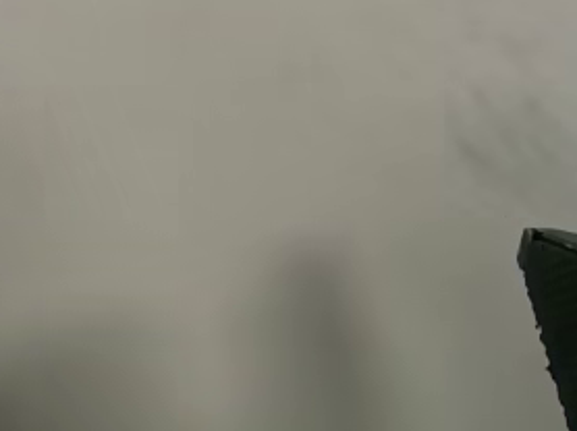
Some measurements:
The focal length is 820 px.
Operator: Where along the depth axis is pixel (310, 301), counting from the camera? Use centimeters. Just the number.
Robot: 13.0
Operator: Order pixel (441, 46) and pixel (372, 369) by distance to the camera: which is closest?
Robot: pixel (372, 369)
Operator: Which lies at a shorter distance from the camera: pixel (567, 158) or pixel (314, 425)?
Robot: pixel (314, 425)
Operator: What's the distance between pixel (372, 369) and pixel (310, 301)? Use centimeters. Just the number.
Robot: 1.4
Operator: In this picture, how far from the camera is pixel (347, 419)? Use centimeters. Just the number.
Robot: 12.0
